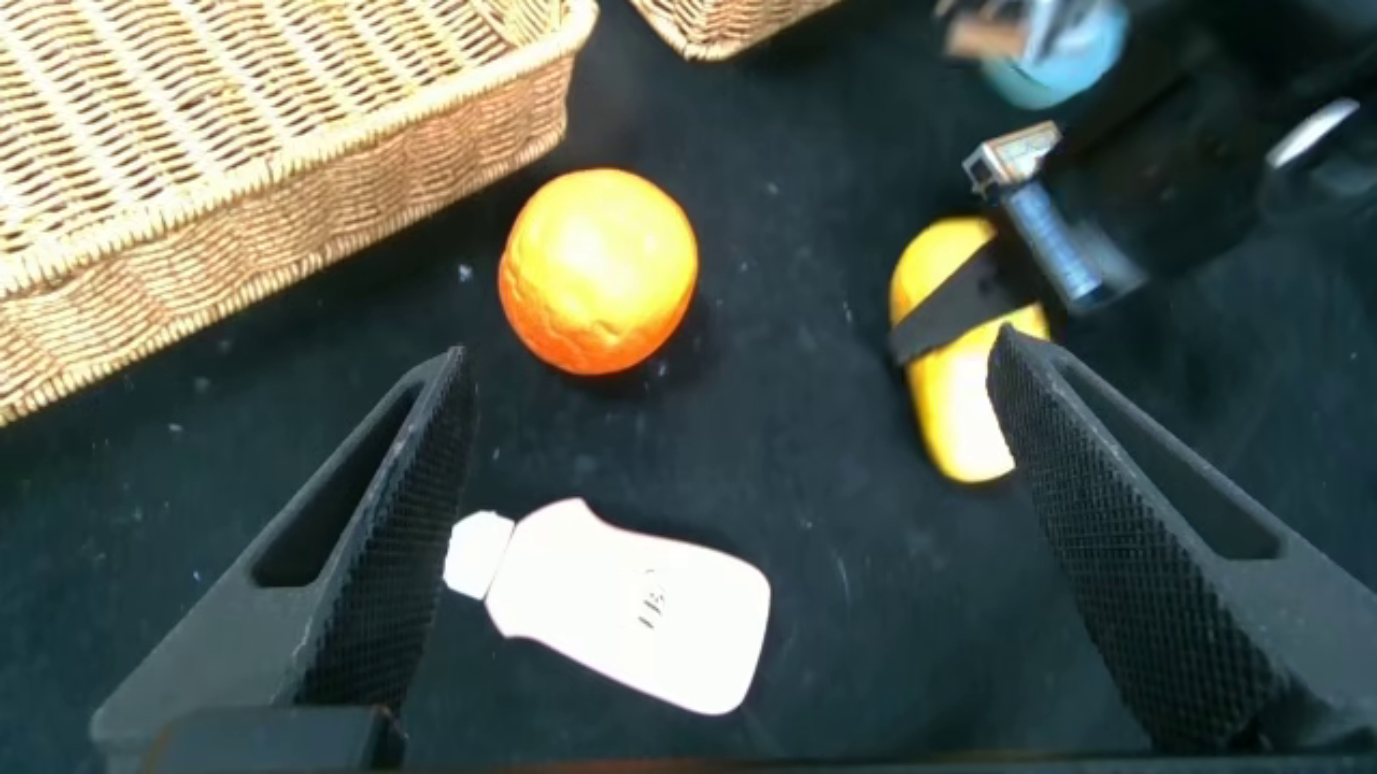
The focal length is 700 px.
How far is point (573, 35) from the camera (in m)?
0.260
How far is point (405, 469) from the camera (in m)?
0.089
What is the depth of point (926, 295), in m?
0.301
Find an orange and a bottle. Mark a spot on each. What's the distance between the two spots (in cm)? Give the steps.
Orange: pixel (599, 259), depth: about 23.2 cm
Bottle: pixel (642, 603), depth: about 23.4 cm
Offset across the image: about 11.6 cm
Depth offset = 23.4 - 23.2 = 0.2 cm
Straight-line distance = sqrt(offset across the image^2 + depth offset^2) = sqrt(11.6^2 + 0.2^2) = 11.6 cm
